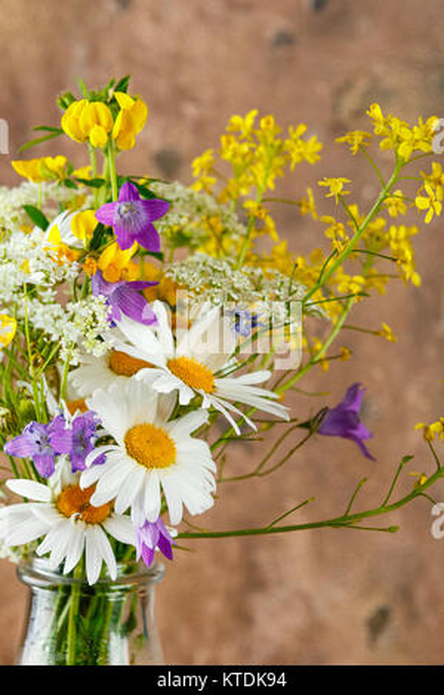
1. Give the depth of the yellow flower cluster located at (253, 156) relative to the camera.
0.503 metres, roughly.
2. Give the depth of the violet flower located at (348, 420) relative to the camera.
0.495 metres, roughly.
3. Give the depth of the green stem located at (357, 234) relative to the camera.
0.425 metres, roughly.
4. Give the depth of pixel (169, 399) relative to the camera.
0.433 metres, roughly.
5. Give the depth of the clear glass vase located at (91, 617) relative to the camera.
0.460 metres, roughly.
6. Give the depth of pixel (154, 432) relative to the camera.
0.425 metres, roughly.
